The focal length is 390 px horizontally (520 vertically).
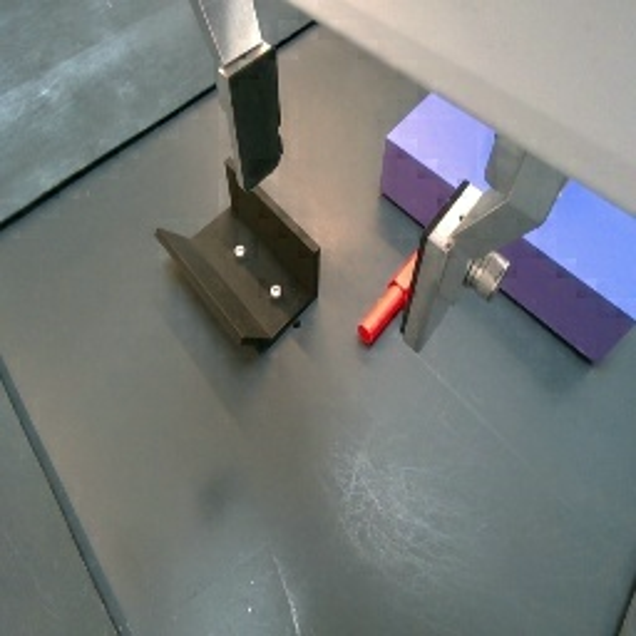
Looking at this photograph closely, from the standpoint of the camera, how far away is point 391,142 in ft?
1.20

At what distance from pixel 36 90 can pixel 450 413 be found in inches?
18.37

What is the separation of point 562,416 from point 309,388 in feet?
0.66

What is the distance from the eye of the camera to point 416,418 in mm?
303

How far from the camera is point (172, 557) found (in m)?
0.26

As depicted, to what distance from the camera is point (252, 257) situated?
1.195ft

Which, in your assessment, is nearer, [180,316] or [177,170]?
[180,316]

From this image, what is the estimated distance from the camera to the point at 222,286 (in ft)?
1.11

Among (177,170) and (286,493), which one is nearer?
(286,493)

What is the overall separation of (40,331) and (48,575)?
0.545 ft

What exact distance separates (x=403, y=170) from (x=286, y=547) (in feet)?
0.89

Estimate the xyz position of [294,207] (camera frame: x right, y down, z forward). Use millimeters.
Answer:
(-17, -86, 402)

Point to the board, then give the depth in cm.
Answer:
(448, 165), 34.9 cm

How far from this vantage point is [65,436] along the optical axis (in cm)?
29.6

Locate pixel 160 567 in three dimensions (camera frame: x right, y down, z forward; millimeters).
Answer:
(-101, 126, 257)

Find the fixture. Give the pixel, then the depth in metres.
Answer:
(244, 274), 0.355 metres

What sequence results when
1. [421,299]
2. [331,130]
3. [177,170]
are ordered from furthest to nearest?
[331,130], [177,170], [421,299]

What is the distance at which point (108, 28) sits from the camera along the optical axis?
16.84 inches

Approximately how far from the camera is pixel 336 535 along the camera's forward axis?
0.27 meters
